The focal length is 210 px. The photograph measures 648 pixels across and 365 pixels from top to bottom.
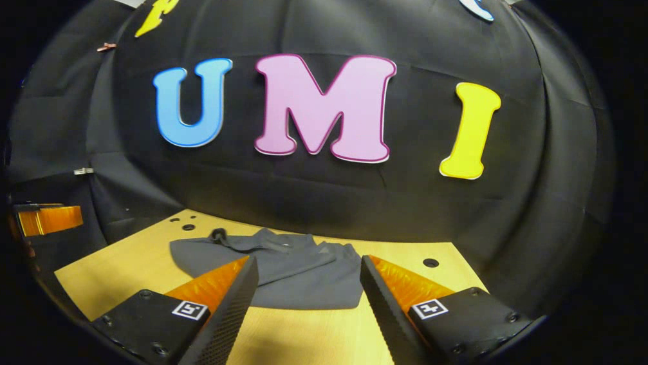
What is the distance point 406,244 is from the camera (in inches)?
25.71

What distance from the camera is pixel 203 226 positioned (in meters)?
0.665

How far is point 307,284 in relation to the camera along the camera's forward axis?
0.434 metres

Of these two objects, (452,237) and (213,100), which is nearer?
(213,100)

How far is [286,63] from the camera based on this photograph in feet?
1.448

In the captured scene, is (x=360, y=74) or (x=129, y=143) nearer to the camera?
(x=360, y=74)

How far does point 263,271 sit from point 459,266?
22.41 inches

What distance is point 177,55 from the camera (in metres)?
0.420

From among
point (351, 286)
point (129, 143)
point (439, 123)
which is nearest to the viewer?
point (351, 286)

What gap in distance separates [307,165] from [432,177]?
0.364 metres

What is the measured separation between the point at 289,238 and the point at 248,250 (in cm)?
14.2

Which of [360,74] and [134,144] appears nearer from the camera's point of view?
[360,74]

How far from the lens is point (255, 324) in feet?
0.945

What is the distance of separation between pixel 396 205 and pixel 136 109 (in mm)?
1005

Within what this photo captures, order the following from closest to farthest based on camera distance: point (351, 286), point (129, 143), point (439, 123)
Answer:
point (351, 286) → point (439, 123) → point (129, 143)

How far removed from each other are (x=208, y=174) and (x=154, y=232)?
33.5 cm

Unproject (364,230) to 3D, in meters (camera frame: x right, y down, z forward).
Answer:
(0.135, 0.180, 0.658)

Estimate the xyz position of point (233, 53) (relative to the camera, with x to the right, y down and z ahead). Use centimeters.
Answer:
(-24.5, -40.9, 43.6)

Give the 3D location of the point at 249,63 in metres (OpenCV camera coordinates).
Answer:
(-0.194, -0.365, 0.449)

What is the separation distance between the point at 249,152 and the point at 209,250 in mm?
346

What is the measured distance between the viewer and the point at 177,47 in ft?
1.345

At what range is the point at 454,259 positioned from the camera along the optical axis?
535mm

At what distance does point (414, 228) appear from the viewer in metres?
0.634
